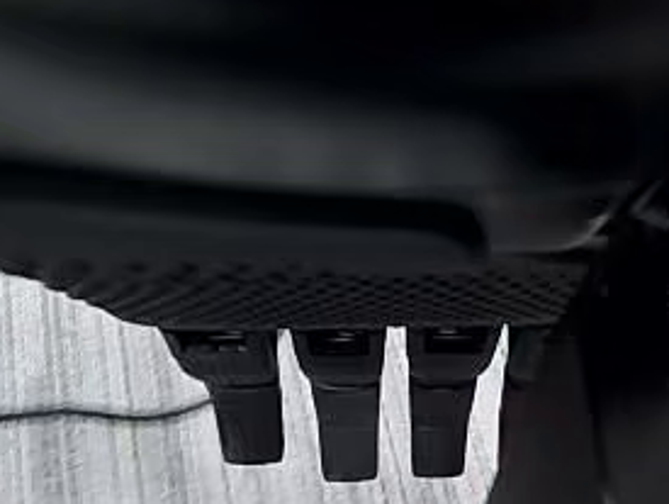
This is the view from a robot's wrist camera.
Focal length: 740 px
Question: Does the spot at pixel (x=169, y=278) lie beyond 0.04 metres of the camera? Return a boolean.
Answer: True

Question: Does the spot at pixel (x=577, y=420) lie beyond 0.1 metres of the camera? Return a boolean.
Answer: False

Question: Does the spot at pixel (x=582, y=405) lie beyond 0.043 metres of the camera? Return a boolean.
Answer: True

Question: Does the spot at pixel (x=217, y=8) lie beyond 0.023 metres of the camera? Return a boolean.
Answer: True

